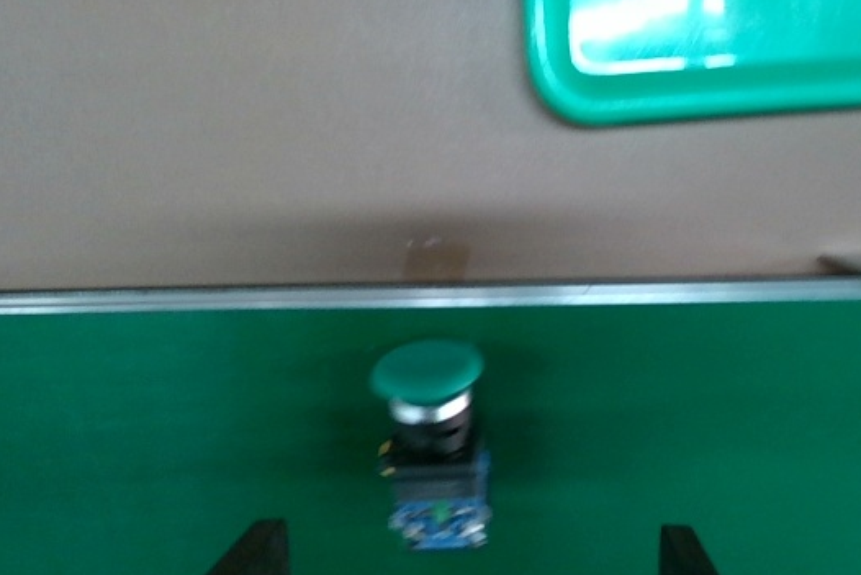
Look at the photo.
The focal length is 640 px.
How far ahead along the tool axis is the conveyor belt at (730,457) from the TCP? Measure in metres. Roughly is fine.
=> 0.10 m
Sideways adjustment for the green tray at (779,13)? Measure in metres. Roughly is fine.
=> right 0.13 m
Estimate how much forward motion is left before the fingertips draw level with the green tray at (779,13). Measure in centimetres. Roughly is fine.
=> 14 cm
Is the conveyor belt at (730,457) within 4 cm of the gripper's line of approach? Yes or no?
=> no
